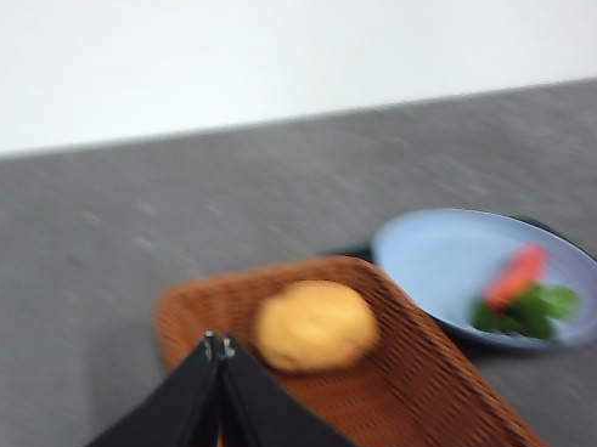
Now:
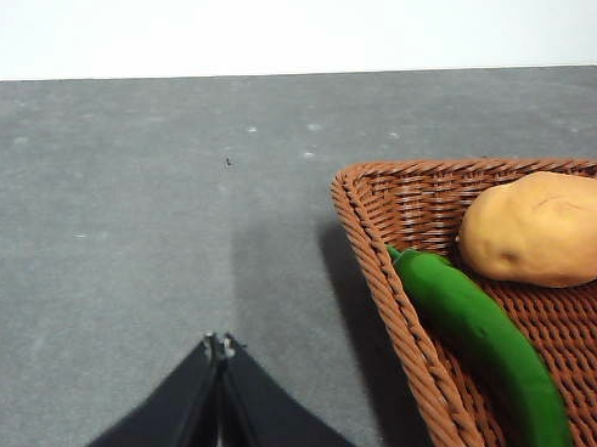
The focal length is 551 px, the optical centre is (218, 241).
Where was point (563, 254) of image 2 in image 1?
[317, 350]
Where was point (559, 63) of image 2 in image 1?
[344, 108]
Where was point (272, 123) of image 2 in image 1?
[109, 206]
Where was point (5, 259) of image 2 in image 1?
out of view
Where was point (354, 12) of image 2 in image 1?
[170, 85]
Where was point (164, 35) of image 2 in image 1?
out of view
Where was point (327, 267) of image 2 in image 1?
[162, 367]
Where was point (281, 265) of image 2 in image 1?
[125, 371]
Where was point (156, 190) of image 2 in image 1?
[8, 304]
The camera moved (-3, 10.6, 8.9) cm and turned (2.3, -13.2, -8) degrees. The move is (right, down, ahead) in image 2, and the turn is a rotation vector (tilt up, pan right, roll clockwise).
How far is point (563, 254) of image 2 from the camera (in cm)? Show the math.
Match in image 1: (317, 350)
Lens distortion: small
Without the rotation = (317, 350) rotated by (-2.3, 13.2, 8) degrees = (438, 405)
Parallax in y = 405 - 254 = 151 px
Pixels from centre = 405 - 241 = 164 px
Depth = (focal length * move down - pixels from centre * move ahead) / parallax = (551 * 10.6 - 164 * 8.9) / 151 = (5840.6 - 1459.6) / 151 = 4381 / 151 = 29.0 cm
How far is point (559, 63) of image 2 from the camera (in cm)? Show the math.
Match in image 1: (344, 108)
Lens distortion: small
Without the rotation = (344, 108) rotated by (-2.3, 13.2, 8) degrees = (503, 150)
Parallax in y = 150 - 63 = 87 px
Pixels from centre = 150 - 241 = -91 px
Depth = (focal length * move down - pixels from centre * move ahead) / parallax = (551 * 10.6 - (-91) * 8.9) / 87 = (5840.6 - (-809.9)) / 87 = 6650.5 / 87 = 76.4 cm
